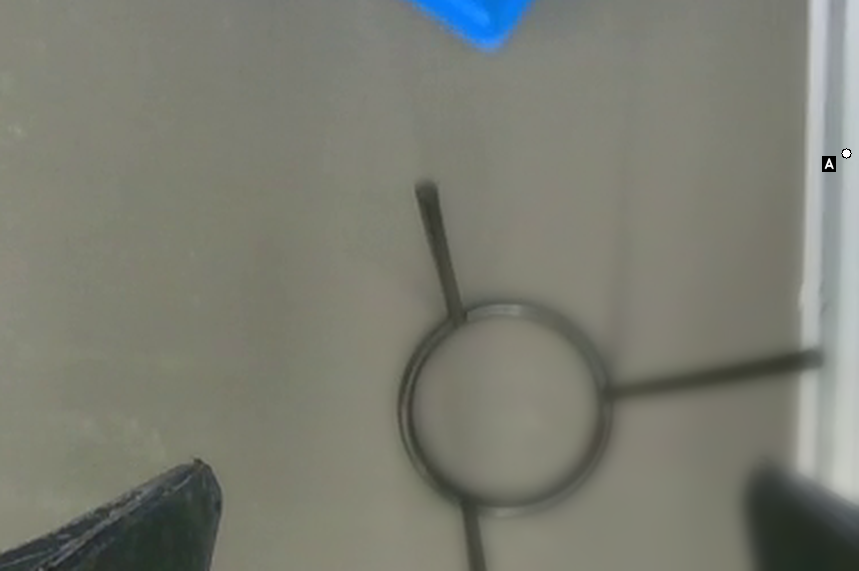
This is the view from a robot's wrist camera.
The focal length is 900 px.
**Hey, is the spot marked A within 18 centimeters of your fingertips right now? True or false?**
False

